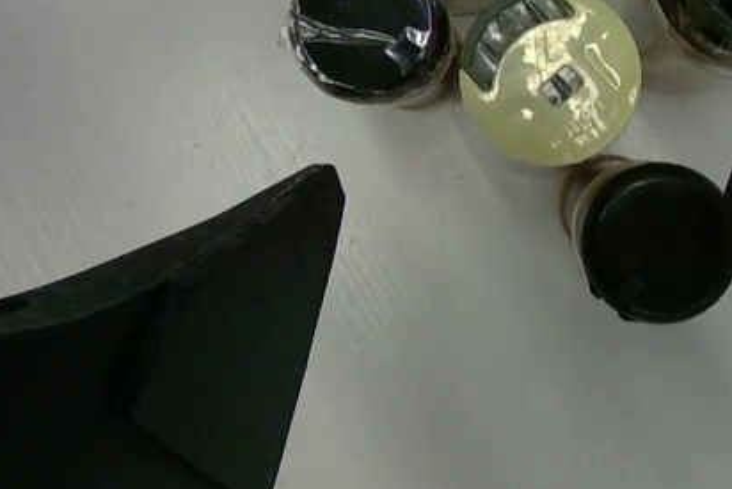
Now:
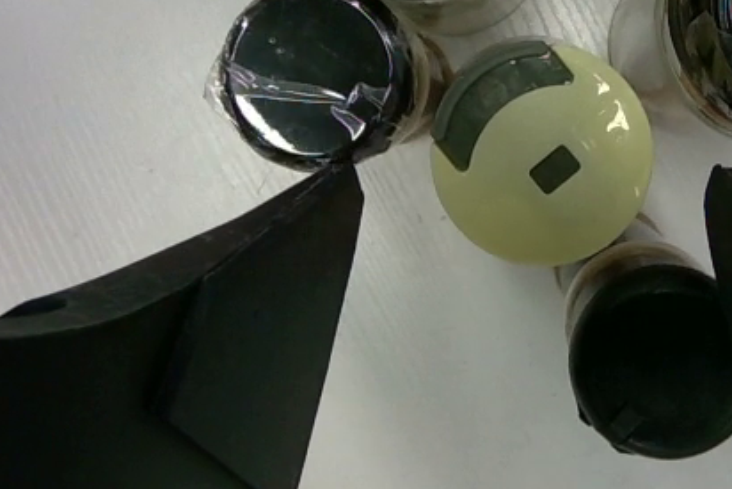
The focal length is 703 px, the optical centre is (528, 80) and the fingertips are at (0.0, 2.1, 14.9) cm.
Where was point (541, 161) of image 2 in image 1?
[550, 78]
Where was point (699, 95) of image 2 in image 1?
[678, 33]
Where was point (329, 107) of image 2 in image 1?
[383, 48]
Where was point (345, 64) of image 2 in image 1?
[394, 13]
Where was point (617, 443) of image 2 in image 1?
[622, 311]
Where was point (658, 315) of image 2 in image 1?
[653, 201]
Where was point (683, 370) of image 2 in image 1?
[676, 245]
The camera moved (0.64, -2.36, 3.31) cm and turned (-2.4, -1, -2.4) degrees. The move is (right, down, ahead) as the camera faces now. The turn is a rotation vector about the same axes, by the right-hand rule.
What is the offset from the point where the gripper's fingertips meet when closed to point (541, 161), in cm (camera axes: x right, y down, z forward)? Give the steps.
Same point in image 1: (550, 78)
Lens distortion: small
Corrected for the turn = (550, 78) rotated by (2.4, 1, 2.4) degrees = (563, 50)
Shift in y = 50 - 161 = -111 px
Pixels from centre = 50 - 80 = -30 px
Depth = (focal length * move down - pixels from centre * move ahead) / shift = (703 * (-2.36) - (-30) * 3.31) / (-111) = (-1659.08 - (-99.3)) / (-111) = -1559.78 / (-111) = 14.1 cm
Right of the camera = (x - centre x) * depth / focal length = (541 - 528) * 14.1 / 703 = 0.3 cm
Down from the camera = (y - centre y) * depth / focal length = (161 - 80) * 14.1 / 703 = 1.6 cm
From the fingertips = (right, down, depth) - fingertips = (0.3, 1.6, 14.1) - (0.0, 2.1, 14.9) = (0.3, -0.5, -0.8) cm
Would closing now pinch that exact spot? yes
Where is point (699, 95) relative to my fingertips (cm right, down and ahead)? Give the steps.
Same point in image 1: (678, 33)
Lens distortion: small
Corrected for the turn = (678, 33) rotated by (2.4, 1, 2.4) degrees = (694, 10)
Shift in y = 10 - 95 = -85 px
Pixels from centre = 10 - 80 = -70 px
Depth = (focal length * move down - pixels from centre * move ahead) / shift = (703 * (-2.36) - (-70) * 3.31) / (-85) = (-1659.08 - (-231.7)) / (-85) = -1427.38 / (-85) = 16.8 cm
Right of the camera = (x - centre x) * depth / focal length = (699 - 528) * 16.8 / 703 = 4.1 cm
Down from the camera = (y - centre y) * depth / focal length = (95 - 80) * 16.8 / 703 = 0.4 cm
From the fingertips = (right, down, depth) - fingertips = (4.1, 0.4, 16.8) - (0.0, 2.1, 14.9) = (4.1, -1.7, 1.9) cm
Would closing now pinch that exact spot? no
